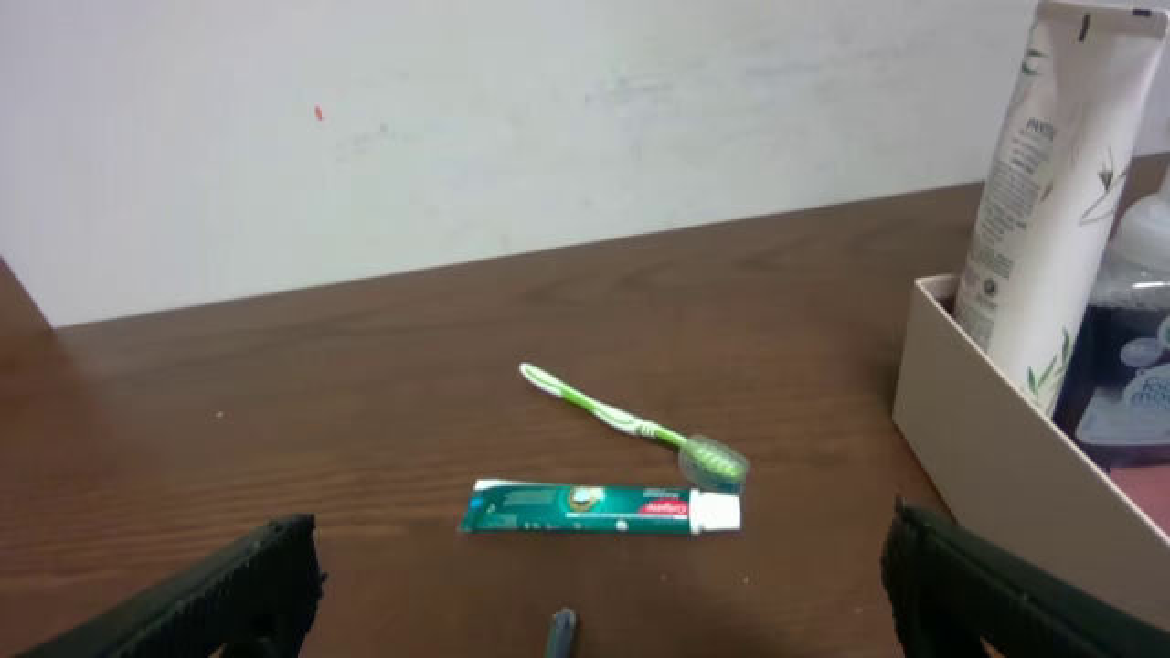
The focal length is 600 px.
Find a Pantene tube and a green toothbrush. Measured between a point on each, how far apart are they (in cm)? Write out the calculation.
Pantene tube: pixel (1094, 44), depth ≈ 19.9 cm
Green toothbrush: pixel (713, 465), depth ≈ 30.7 cm
Gap in the image plane ≈ 19.8 cm
Depth gap = 30.7 - 19.9 = 10.8 cm
Total distance = √(gap in the image plane² + depth gap²) = √(19.8² + 10.8²) = 22.6 cm
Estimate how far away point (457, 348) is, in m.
0.48
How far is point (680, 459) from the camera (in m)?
0.32
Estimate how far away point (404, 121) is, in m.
0.55
